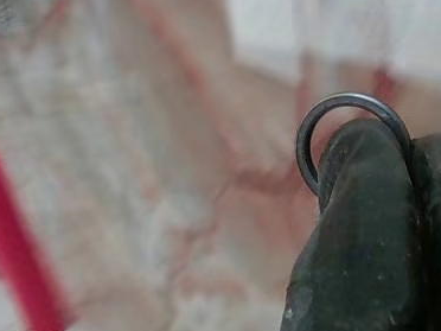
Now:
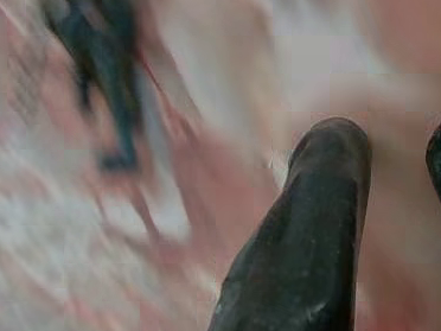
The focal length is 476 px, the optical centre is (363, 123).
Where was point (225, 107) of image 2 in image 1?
out of view
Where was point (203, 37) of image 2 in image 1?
out of view
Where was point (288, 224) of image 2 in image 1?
on the gripper
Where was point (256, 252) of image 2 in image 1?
on the gripper
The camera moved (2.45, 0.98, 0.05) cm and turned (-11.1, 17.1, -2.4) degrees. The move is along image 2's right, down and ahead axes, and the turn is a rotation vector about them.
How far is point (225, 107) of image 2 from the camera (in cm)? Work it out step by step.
In image 1: out of view, so can't triangulate
Depth by eye ≈ 13.3 cm
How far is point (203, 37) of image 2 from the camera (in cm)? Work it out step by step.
In image 1: out of view, so can't triangulate
Depth by eye ≈ 12.3 cm
